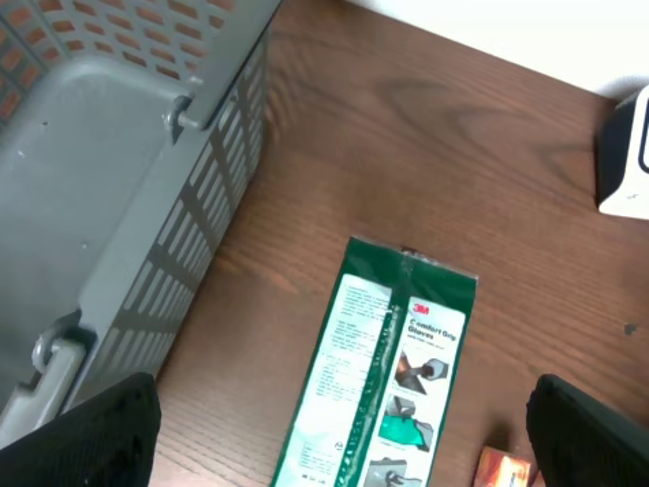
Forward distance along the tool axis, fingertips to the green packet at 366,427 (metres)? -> 0.22 metres.
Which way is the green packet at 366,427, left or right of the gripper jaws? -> Right.
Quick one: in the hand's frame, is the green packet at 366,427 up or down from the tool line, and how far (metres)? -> Down: 0.26 metres.
